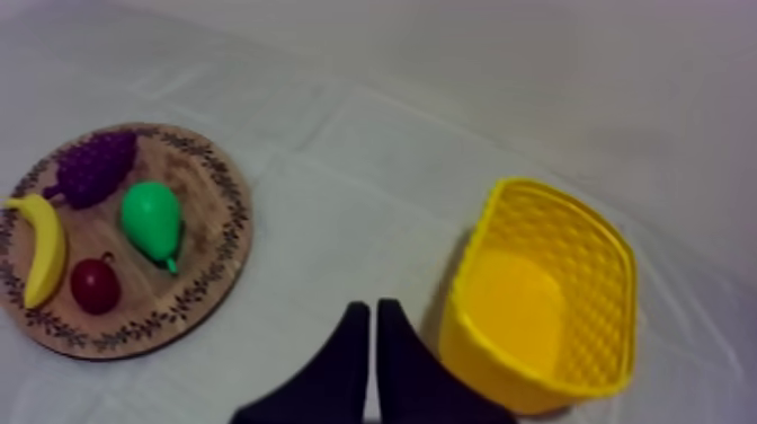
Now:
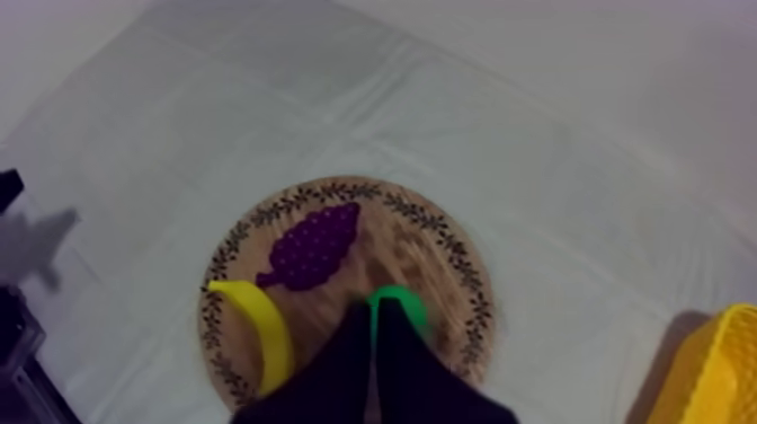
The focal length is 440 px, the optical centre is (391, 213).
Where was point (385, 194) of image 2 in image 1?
[163, 133]
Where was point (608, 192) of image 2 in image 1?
[380, 130]
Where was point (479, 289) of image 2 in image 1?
[237, 198]
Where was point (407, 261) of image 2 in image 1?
[175, 181]
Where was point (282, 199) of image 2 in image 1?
[79, 142]
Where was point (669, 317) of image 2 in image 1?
[456, 228]
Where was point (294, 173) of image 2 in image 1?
[93, 125]
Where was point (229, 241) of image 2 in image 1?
[30, 174]
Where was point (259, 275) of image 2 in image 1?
[46, 188]
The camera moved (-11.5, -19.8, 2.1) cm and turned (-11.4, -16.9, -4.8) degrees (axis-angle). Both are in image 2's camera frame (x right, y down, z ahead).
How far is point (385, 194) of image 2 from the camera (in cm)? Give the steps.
Same point in image 1: (163, 133)
Lens distortion: too large to triangulate
Estimated depth ≈ 49.7 cm
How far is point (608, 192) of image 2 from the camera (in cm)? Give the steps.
Same point in image 1: (380, 130)
Lens distortion: too large to triangulate
Estimated depth ≈ 52.6 cm
